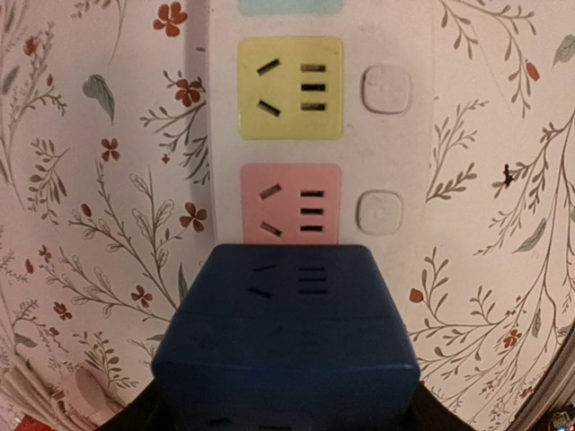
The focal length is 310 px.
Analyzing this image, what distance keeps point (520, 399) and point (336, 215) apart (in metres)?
0.264

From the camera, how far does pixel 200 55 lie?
4.59 inches

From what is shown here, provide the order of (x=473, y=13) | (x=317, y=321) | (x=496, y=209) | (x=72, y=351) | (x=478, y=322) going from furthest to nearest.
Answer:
(x=72, y=351), (x=478, y=322), (x=496, y=209), (x=473, y=13), (x=317, y=321)

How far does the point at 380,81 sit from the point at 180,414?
0.366 ft

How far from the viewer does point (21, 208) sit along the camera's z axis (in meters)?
0.146

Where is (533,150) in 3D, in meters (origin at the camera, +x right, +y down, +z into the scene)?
(0.127, -0.031, 0.119)

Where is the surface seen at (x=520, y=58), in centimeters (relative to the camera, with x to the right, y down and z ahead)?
(11.4, -7.4, 10.6)

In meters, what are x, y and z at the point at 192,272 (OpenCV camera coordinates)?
(-0.047, 0.031, 0.150)

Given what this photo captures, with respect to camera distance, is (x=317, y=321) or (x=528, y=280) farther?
(x=528, y=280)

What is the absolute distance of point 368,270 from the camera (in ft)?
0.291

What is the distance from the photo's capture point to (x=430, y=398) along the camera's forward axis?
63 mm

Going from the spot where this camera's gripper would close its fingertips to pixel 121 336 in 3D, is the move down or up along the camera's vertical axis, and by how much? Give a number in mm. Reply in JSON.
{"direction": "down", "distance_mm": 29}

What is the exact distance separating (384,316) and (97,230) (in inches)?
5.88

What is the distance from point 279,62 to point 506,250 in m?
0.148

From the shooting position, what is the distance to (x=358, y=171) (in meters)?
0.099

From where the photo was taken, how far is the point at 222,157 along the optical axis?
0.100 metres

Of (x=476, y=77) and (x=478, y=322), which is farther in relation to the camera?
(x=478, y=322)

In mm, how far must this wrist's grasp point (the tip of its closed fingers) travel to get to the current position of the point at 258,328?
38

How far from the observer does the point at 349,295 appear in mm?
77

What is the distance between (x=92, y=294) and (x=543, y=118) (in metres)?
0.275

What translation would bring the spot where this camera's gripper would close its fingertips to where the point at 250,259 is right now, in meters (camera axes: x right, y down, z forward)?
(-0.012, -0.037, 0.004)

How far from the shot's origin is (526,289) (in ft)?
0.473

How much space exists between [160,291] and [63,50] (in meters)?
0.141

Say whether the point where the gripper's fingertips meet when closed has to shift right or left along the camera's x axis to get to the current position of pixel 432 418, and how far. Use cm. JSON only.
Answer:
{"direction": "right", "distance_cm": 3.4}

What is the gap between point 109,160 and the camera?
0.133 m

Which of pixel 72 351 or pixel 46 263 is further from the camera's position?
pixel 72 351

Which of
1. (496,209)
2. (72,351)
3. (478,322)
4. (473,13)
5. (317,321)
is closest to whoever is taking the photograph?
(317,321)
